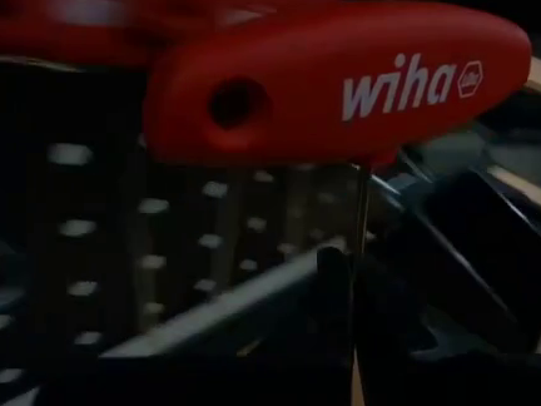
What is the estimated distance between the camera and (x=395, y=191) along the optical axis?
0.811 feet

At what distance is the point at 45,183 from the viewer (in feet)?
0.477

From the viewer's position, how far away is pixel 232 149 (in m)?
0.074

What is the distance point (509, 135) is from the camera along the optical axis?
2138mm

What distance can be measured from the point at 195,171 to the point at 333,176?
0.361ft

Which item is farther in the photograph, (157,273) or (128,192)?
(157,273)

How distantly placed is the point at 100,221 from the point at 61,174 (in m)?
0.027

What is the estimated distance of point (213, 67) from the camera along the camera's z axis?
6.9 cm

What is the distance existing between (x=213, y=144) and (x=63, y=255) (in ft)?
0.392

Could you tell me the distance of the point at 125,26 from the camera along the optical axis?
0.340 ft

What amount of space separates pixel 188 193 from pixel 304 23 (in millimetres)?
131

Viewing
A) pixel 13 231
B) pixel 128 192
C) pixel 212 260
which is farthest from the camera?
pixel 212 260

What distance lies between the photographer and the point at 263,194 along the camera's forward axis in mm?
229

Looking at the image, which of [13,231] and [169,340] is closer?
[13,231]

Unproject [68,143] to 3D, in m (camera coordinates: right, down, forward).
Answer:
(-0.068, -0.020, 0.143)

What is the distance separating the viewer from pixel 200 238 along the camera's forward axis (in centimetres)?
21.4

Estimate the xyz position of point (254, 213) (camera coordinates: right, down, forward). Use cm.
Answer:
(-0.8, 0.6, 23.3)

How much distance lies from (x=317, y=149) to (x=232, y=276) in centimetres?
18.5

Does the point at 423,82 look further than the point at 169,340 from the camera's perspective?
No

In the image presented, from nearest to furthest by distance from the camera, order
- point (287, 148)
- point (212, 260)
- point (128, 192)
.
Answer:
1. point (287, 148)
2. point (128, 192)
3. point (212, 260)

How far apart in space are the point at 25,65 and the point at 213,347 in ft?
0.615

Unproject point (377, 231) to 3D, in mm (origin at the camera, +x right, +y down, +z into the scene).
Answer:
(69, 18, 257)

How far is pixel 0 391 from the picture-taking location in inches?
7.08
